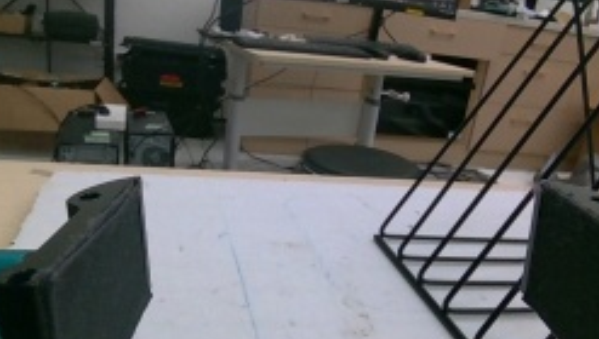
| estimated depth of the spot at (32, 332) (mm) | 64 |
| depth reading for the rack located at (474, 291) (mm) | 321 |
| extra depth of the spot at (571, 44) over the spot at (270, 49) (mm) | 1495 |
